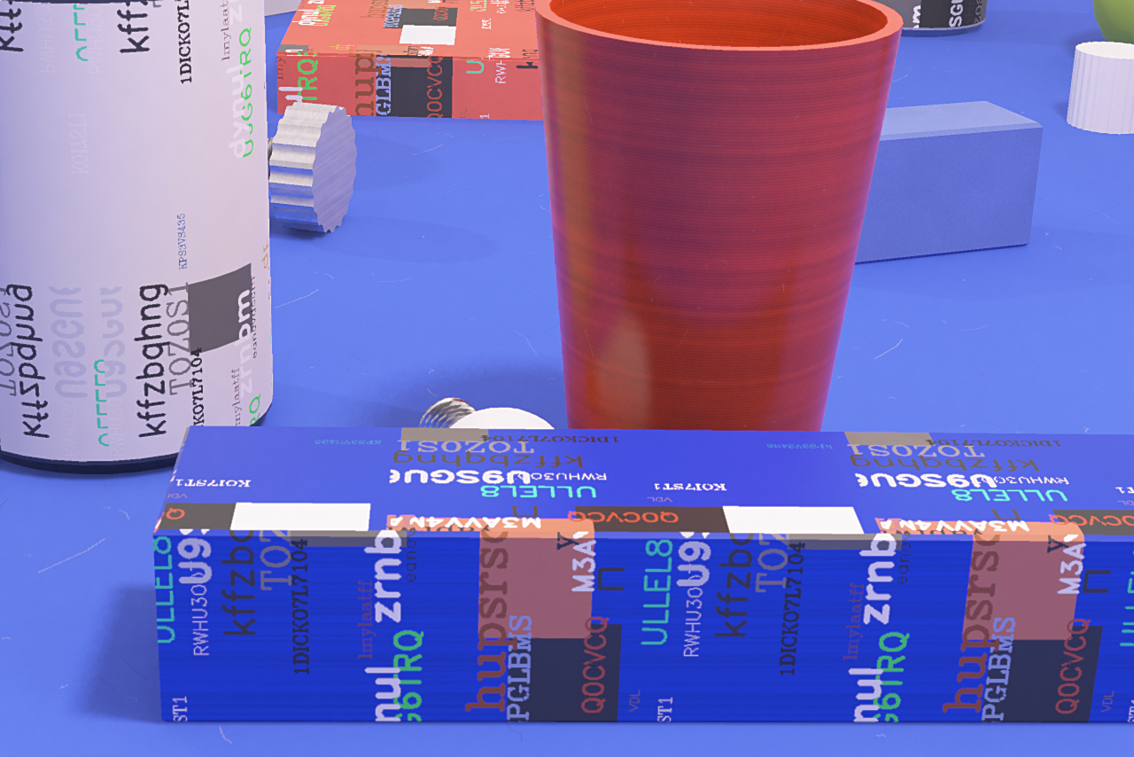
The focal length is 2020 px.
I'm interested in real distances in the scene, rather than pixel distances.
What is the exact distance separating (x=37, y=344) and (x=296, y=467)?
0.318 ft

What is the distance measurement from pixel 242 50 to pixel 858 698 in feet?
0.62

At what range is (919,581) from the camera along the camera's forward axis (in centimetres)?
34.9

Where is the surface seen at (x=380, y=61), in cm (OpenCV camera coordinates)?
(-6.8, -11.6, 74.3)

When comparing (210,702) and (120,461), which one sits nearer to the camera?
(210,702)

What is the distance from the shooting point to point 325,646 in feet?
1.14

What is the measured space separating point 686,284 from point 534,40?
39.2cm

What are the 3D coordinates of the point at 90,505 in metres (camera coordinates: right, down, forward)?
(-0.102, 0.027, 0.433)

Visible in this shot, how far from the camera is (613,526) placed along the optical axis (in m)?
0.34

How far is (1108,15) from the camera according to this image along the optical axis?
2.749 feet

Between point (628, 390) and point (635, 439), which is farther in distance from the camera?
point (628, 390)

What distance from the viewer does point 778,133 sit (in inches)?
15.20

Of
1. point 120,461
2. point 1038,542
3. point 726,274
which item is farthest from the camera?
point 120,461

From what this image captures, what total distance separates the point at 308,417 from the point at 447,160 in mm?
232

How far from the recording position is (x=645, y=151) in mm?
390

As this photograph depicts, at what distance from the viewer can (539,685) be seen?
353 mm

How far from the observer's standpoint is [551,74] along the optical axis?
15.86 inches
